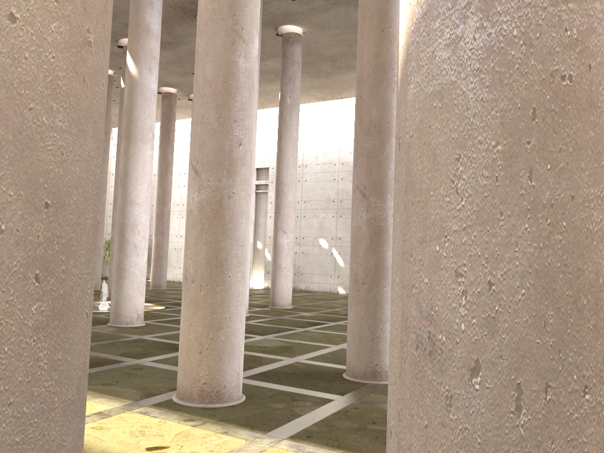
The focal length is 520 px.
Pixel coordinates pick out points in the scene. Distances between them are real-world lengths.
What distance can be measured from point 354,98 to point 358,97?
22.3 meters

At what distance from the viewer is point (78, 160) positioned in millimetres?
1977

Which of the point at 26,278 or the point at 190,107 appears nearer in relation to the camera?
the point at 26,278

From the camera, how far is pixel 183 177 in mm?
35243

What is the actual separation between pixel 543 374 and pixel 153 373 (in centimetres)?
704

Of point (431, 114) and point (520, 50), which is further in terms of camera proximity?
point (431, 114)

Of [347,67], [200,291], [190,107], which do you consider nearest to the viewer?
[200,291]

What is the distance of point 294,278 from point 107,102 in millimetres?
13706

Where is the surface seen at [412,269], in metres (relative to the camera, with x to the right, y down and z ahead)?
(0.37, 0.14, 1.73)

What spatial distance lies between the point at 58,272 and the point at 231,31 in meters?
5.17

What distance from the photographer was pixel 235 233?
6.32 meters

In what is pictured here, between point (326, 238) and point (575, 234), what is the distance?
28.2 metres

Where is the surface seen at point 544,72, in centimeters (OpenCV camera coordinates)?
(71, -45, 154)

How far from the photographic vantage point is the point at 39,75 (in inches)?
72.3

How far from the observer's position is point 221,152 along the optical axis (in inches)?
247

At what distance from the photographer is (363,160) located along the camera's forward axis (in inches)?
313

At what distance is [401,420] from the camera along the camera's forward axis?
1733mm

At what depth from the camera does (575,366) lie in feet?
4.87

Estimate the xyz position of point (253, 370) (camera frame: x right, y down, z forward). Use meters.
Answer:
(-0.75, 2.25, 8.15)

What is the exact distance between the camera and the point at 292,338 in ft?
38.5

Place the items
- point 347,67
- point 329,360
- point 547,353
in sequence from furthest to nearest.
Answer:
point 347,67 > point 329,360 > point 547,353

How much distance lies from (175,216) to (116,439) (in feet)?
103

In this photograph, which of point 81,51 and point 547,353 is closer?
point 547,353
